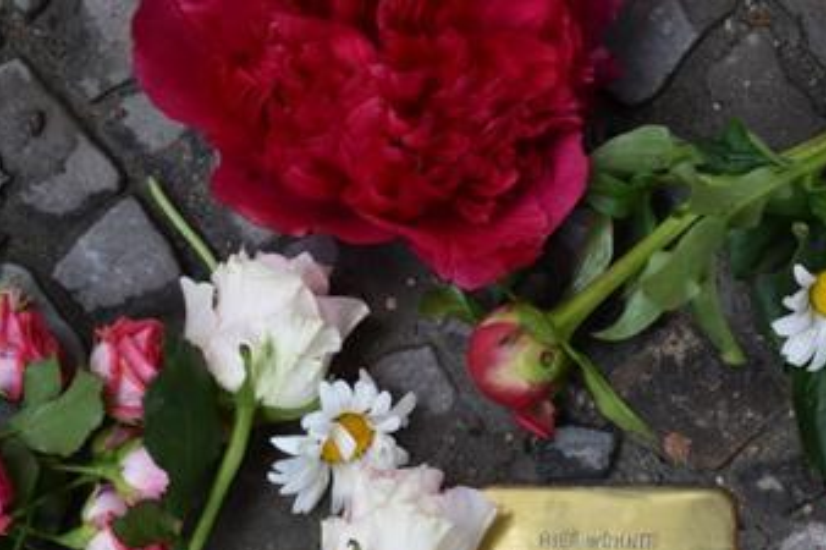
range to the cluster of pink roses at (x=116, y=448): 94 centimeters
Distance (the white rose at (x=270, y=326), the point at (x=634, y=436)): 13 centimeters
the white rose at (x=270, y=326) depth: 94 centimeters
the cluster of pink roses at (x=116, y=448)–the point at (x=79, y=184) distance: 11 centimeters
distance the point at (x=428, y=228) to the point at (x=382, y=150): 4 centimeters
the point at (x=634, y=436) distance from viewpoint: 98 centimeters
